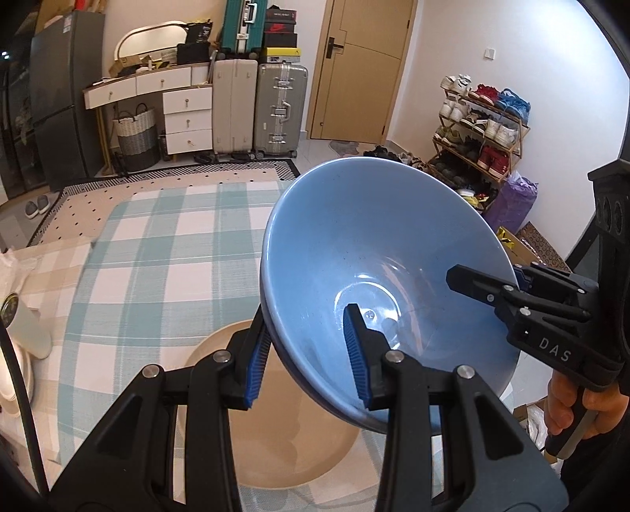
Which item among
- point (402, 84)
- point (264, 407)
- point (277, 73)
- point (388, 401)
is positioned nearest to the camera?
point (388, 401)

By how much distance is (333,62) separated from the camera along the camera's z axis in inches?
84.56

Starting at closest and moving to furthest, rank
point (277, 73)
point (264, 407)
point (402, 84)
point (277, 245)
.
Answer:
point (277, 245) < point (264, 407) < point (277, 73) < point (402, 84)

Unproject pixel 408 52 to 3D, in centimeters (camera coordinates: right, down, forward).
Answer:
(122.4, -236.7, 204.8)

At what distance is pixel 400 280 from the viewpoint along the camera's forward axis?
20.6 centimetres

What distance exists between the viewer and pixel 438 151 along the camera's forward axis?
6.837 ft

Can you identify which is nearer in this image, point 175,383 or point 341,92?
point 175,383

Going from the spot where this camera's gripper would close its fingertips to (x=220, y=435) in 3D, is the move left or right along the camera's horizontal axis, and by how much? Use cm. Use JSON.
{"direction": "left", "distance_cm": 2.2}

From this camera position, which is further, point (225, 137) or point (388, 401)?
point (225, 137)

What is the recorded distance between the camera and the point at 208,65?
1.420m

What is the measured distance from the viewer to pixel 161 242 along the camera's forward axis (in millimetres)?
487

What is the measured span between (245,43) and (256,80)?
0.374m

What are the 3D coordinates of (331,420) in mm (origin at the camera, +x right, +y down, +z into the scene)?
(32, 238, 267)

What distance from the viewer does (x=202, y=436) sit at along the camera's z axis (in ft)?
0.143

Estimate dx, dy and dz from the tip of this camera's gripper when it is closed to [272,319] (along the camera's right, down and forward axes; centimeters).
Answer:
(-1.4, -0.6, -3.9)

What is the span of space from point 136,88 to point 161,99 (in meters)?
0.349

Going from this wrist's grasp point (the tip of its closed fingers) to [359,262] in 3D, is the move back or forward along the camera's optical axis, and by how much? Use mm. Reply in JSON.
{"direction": "forward", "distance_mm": 67}

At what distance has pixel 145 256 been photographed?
449mm

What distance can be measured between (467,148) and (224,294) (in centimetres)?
219.5

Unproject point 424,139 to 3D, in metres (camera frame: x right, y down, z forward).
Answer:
(1.313, -1.213, 2.321)

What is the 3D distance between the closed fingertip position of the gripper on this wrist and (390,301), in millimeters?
100

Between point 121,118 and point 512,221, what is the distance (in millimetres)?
3296

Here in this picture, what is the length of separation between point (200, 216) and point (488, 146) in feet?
6.827

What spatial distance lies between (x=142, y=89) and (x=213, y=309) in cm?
202.8

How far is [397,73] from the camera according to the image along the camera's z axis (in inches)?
90.48

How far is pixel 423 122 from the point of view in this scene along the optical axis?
7.375ft
